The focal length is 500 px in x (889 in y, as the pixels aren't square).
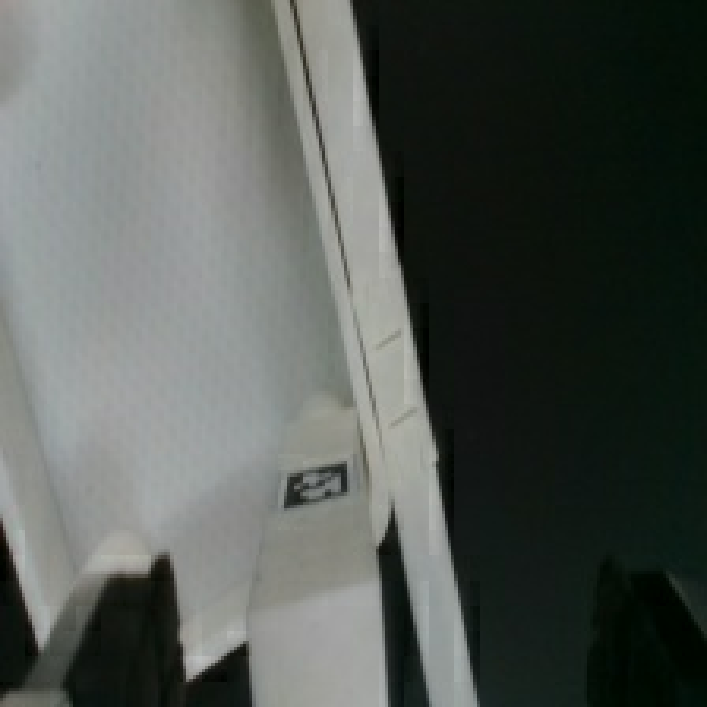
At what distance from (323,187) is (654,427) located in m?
0.180

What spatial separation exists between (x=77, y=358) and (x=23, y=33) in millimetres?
81

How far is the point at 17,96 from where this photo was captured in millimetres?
215

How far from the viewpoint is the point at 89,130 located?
0.219 metres

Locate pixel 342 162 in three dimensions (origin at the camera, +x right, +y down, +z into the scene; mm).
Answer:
(-7, -43, 205)

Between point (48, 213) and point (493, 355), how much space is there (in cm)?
20.6

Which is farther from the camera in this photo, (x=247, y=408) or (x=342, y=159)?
(x=247, y=408)

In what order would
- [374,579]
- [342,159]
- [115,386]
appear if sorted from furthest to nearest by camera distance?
[115,386], [342,159], [374,579]

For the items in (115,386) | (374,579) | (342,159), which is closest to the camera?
(374,579)

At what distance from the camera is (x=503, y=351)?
0.242 m

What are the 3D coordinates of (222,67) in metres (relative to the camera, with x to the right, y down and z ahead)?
(-0.060, -0.070, 0.220)

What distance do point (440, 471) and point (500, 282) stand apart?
0.059 metres

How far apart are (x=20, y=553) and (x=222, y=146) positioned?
0.131m

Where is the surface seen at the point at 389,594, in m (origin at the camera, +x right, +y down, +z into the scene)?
(0.016, 0.070, 0.250)

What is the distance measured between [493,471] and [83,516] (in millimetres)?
196

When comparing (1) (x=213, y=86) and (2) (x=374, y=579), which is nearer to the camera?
(2) (x=374, y=579)

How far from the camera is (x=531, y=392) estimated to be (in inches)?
9.65

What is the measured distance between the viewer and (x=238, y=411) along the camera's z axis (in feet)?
0.771

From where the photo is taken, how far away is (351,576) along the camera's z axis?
0.381 ft

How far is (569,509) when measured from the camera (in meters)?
0.252

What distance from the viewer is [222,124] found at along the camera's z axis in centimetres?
22.3

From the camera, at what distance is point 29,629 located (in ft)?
0.784
